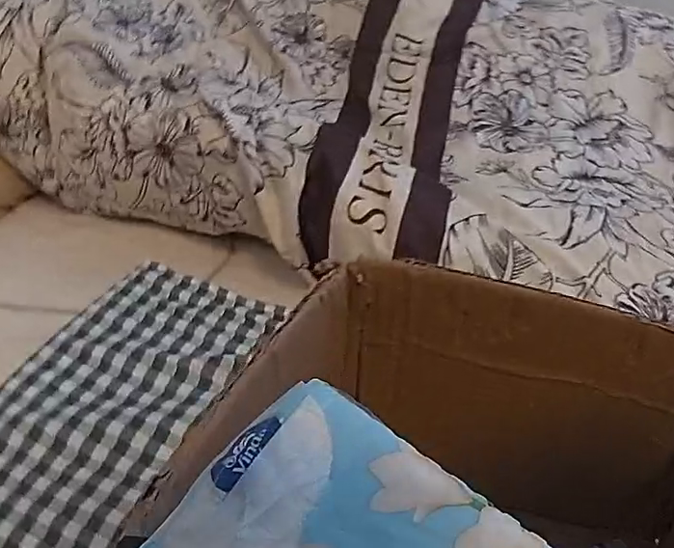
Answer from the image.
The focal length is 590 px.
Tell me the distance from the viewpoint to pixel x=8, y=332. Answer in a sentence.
It's roughly 17.7 inches from the lens.
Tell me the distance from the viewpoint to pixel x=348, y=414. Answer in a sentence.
It's roughly 4.2 inches from the lens.
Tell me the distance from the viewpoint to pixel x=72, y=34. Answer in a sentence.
It's roughly 23.1 inches from the lens.
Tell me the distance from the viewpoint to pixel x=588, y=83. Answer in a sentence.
It's roughly 25.5 inches from the lens.
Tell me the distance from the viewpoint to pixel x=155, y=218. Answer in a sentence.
It's roughly 23.8 inches from the lens.
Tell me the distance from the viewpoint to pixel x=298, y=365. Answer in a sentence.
It's roughly 9.5 inches from the lens.
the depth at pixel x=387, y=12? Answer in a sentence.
The camera is 26.3 inches from pixel x=387, y=12.
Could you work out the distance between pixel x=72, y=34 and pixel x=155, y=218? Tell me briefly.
Somewhere around 9.6 inches.
